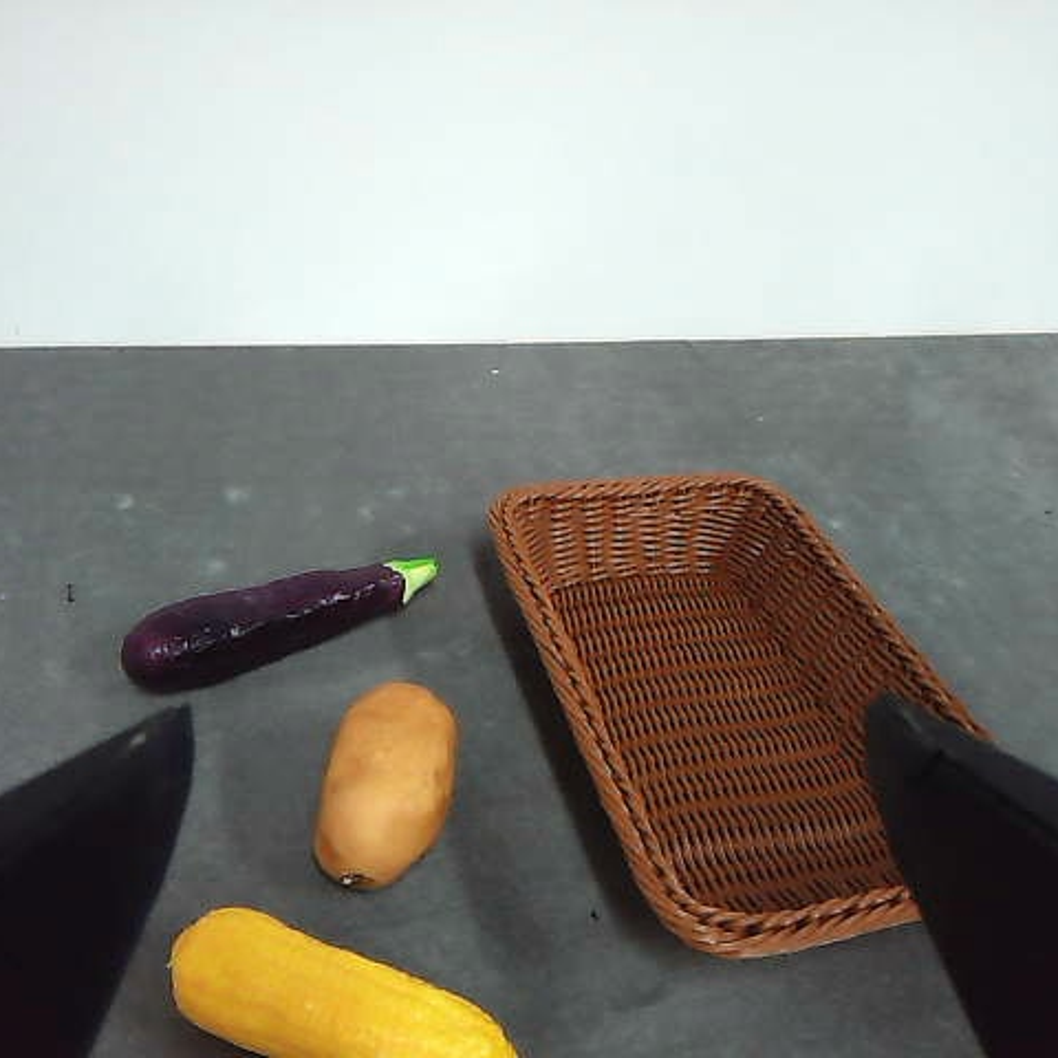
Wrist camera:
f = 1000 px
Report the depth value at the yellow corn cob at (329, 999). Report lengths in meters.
0.352 m
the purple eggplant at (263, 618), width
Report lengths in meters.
0.038 m
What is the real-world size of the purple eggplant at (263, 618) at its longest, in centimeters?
17.3 cm
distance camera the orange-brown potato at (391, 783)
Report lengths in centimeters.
41.3 cm
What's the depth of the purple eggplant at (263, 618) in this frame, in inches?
20.1 in
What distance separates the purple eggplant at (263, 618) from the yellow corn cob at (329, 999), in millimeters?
208 mm
